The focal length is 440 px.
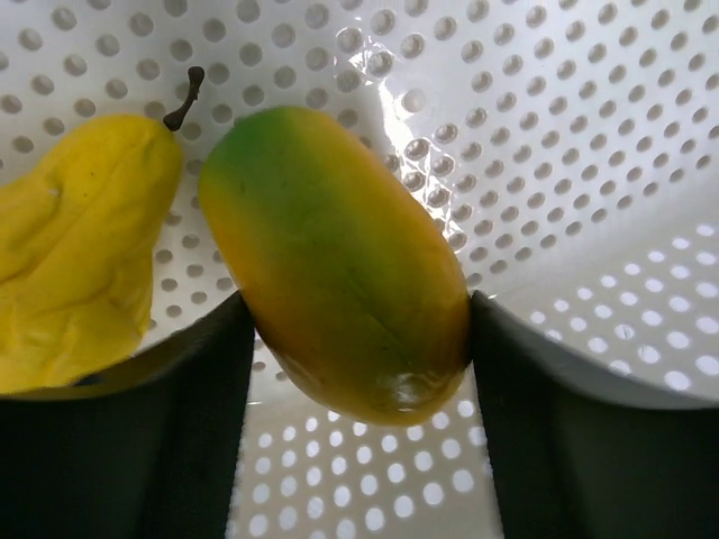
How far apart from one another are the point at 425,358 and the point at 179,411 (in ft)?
0.220

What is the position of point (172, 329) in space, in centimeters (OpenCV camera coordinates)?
(-7.8, 2.3, 17.7)

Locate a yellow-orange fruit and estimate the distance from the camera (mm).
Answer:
(338, 258), 118 mm

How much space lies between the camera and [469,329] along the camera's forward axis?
0.432 ft

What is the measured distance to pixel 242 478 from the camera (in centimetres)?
18.3

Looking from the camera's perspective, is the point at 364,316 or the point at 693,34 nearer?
the point at 364,316

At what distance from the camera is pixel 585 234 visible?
7.39 inches

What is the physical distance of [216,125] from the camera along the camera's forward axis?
0.474ft

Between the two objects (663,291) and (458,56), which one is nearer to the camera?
(458,56)

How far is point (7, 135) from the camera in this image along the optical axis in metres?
0.136

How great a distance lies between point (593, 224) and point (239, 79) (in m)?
0.151

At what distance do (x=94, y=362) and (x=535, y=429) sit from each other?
4.42 inches

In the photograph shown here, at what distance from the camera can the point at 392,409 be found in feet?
0.420

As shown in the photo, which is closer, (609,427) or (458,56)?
(609,427)

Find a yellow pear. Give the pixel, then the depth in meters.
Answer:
[79, 248], 0.117 meters

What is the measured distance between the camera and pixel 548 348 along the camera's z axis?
0.096 m

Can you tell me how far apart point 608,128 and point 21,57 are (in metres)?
0.198

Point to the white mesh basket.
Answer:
[584,135]

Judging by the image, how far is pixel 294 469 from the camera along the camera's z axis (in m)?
0.180

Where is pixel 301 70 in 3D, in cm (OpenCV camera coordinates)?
(-2.0, -6.5, 14.1)
